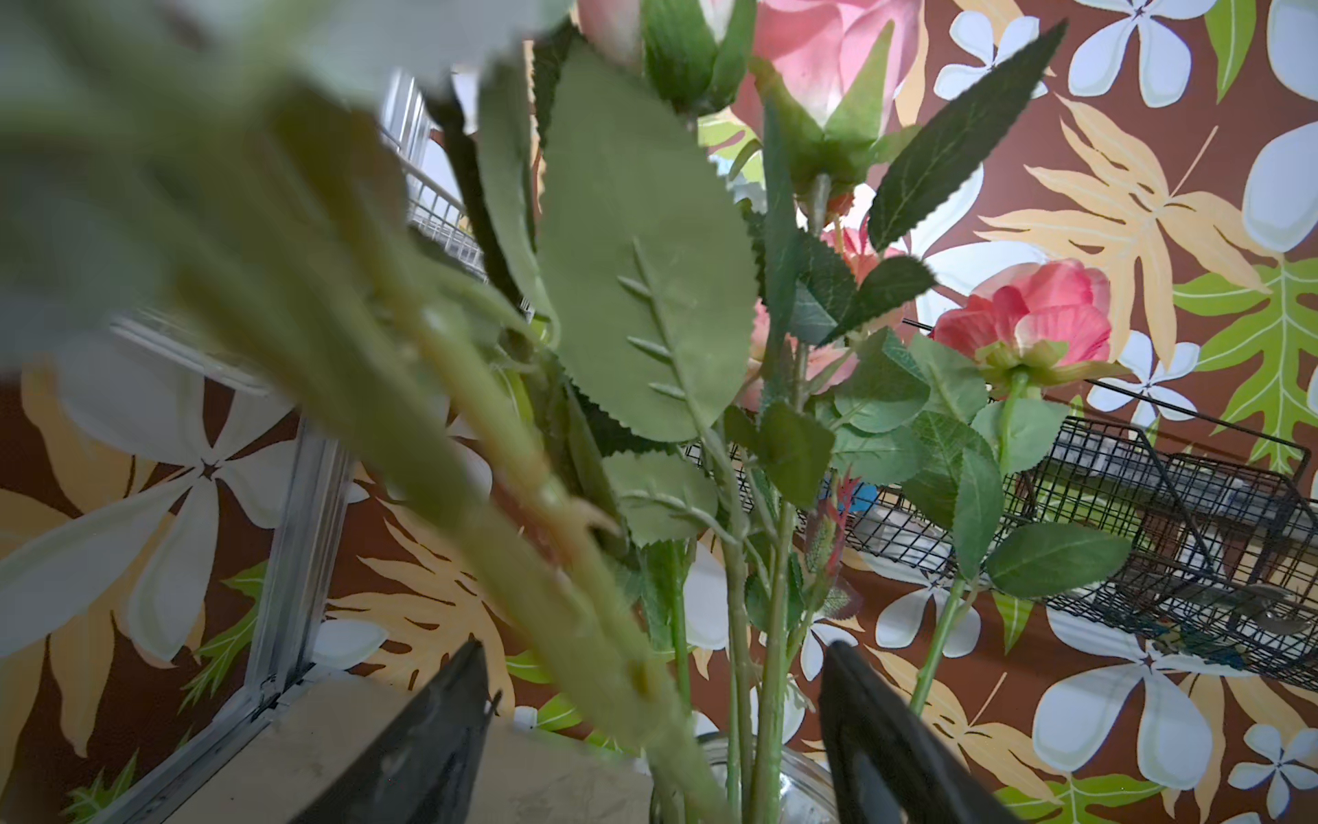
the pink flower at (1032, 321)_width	52 mm
